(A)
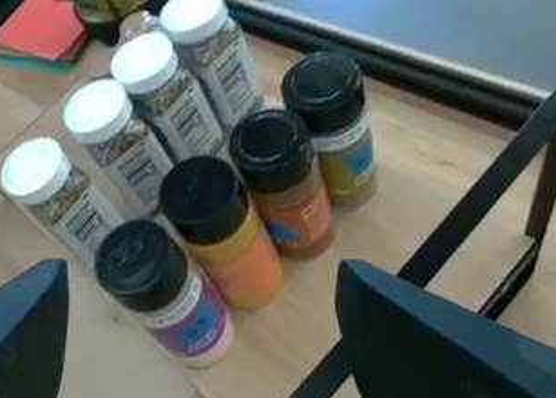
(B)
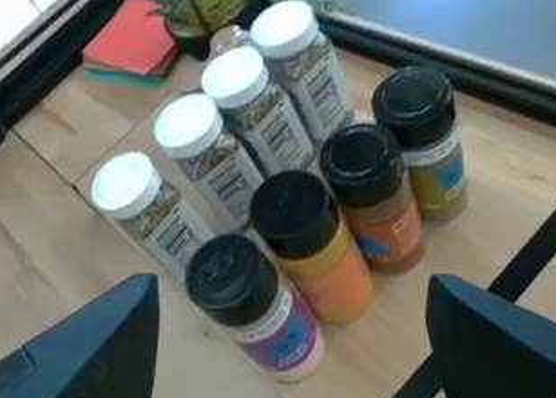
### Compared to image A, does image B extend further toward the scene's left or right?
left

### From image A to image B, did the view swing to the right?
no

